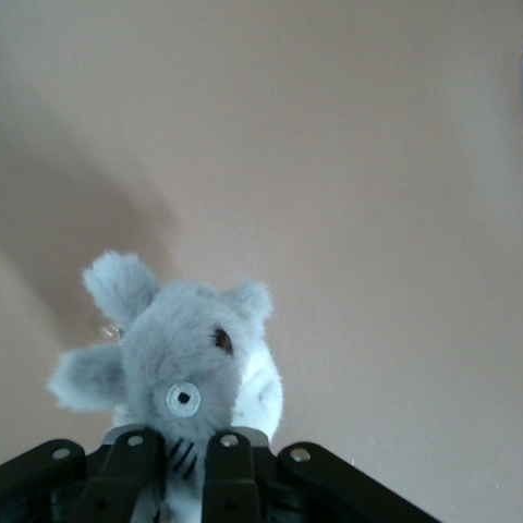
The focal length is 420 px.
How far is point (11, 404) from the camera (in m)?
0.263
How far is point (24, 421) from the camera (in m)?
0.268
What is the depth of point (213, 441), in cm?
12.1
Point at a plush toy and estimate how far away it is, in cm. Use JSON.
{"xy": [190, 373], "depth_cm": 12.3}
